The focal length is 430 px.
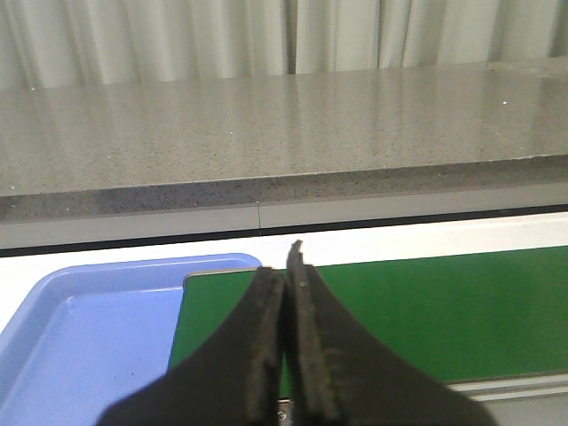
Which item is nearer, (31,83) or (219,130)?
(219,130)

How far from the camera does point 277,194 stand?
1.977 feet

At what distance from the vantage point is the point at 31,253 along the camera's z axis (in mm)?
615

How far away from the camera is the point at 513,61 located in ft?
3.792

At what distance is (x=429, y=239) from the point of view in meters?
0.604

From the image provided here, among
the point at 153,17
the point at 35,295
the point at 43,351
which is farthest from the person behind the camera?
the point at 153,17

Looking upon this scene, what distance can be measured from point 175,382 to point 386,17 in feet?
3.879

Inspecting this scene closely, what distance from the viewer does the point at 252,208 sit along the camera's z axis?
2.006 feet

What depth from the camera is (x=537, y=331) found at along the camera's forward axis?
35.4 centimetres

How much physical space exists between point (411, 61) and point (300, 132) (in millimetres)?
580

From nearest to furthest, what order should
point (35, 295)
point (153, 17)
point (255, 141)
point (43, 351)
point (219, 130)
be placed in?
1. point (43, 351)
2. point (35, 295)
3. point (255, 141)
4. point (219, 130)
5. point (153, 17)

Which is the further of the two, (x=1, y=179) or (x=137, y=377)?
(x=1, y=179)

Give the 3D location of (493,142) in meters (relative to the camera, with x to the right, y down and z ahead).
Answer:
(0.310, -0.075, 0.649)

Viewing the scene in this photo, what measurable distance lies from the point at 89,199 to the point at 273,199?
0.805 ft

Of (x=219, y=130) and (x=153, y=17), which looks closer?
(x=219, y=130)

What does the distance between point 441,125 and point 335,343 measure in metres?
0.715

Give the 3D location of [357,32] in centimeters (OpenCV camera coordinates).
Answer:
(18.5, -41.2, 112.0)

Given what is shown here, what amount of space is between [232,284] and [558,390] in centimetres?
28.1

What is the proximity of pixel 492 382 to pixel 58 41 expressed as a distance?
116.9cm

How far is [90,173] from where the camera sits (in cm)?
62.2

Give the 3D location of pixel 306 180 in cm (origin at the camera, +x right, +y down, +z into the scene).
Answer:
(3.0, -1.7, 59.5)

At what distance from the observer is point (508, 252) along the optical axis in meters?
0.448

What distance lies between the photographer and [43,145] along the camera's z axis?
739 mm
